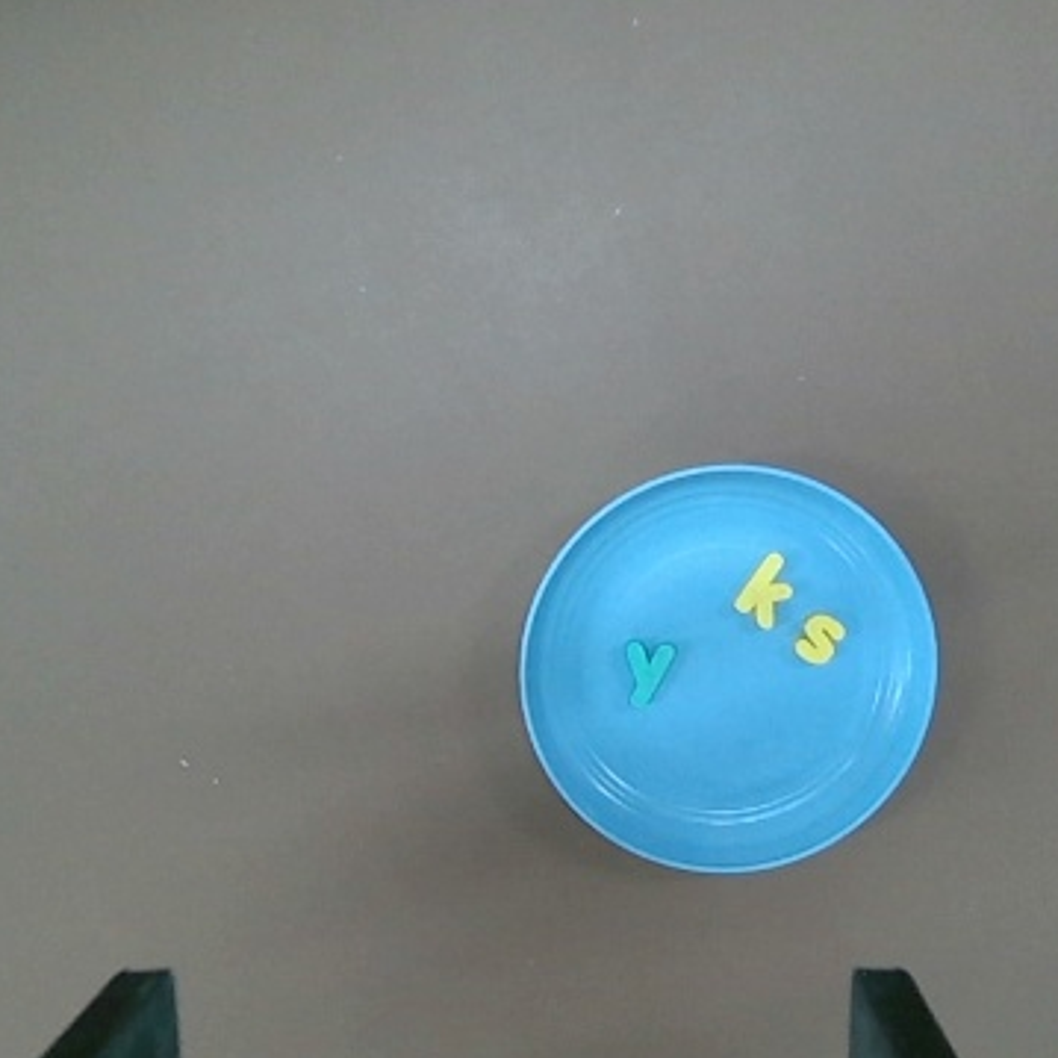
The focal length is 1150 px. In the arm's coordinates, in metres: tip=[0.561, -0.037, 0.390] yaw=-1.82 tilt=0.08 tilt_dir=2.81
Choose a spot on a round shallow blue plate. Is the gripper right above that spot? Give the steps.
Round shallow blue plate: at (720, 735)
Going straight down, the gripper lands at: (572, 564)
Error right in the picture ≈ 0.070 m
Error up in the picture ≈ -0.088 m
Picture right, in the arm's axes = (cos(yaw), sin(yaw)) = (cos(-1.82), sin(-1.82)) = (-0.247, -0.969)
Picture up, in the arm's axes = (-sin(yaw), cos(yaw)) = (0.969, -0.247)
Move = error right × picture right + error up × picture up = 0.070 × (-0.247, -0.969) + (-0.088) × (0.969, -0.247) = (-0.103, -0.046) m
Target = tip + move = (0.561, -0.037) + (-0.103, -0.046) = (0.458, -0.083) m
Distance to move = √((-0.103)² + (-0.046)²) = 0.113 m
Lined up (within 0.02 m)? 0.113 ≥ 0.02, so no
